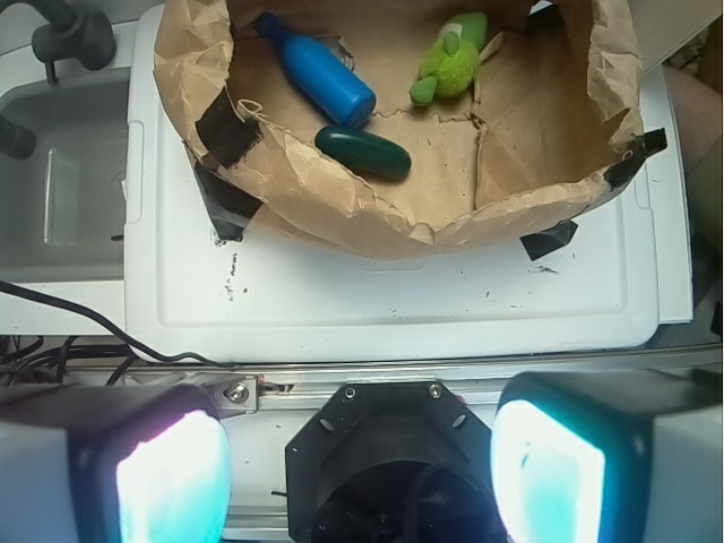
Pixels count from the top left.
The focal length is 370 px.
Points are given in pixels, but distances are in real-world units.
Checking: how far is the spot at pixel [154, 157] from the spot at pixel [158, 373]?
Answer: Around 6.7 in.
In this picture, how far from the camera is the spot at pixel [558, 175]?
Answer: About 10.7 in.
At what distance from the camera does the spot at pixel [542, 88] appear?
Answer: I'd say 10.9 in.
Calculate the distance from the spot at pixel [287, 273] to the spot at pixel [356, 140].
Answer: ~4.3 in
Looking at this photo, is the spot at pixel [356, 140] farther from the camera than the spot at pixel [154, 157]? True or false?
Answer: False
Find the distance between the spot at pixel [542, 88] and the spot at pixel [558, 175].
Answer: It's about 2.8 in.
